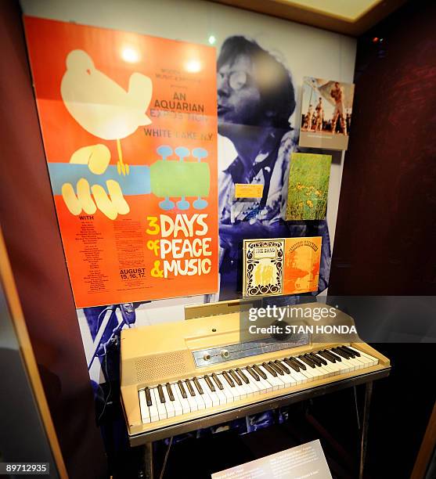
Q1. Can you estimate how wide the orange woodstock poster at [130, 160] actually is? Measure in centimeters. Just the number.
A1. 60

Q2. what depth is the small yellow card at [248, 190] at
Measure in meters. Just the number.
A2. 1.09

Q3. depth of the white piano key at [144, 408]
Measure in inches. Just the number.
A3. 30

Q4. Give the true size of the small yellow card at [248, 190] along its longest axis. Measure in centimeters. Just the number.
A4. 12

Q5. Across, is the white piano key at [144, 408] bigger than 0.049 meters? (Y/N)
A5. N

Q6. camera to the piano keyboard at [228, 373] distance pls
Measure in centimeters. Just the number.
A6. 88

